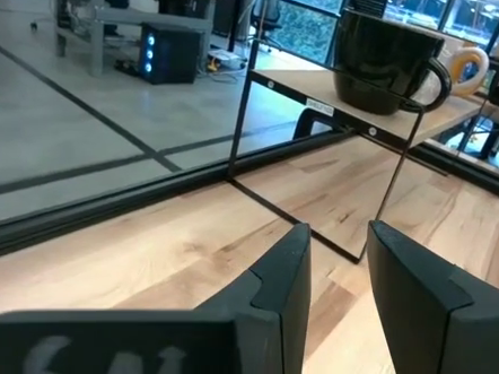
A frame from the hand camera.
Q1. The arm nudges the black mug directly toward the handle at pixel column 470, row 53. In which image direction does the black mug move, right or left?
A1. right

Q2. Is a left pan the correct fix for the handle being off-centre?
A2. no

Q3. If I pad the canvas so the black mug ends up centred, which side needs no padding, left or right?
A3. left

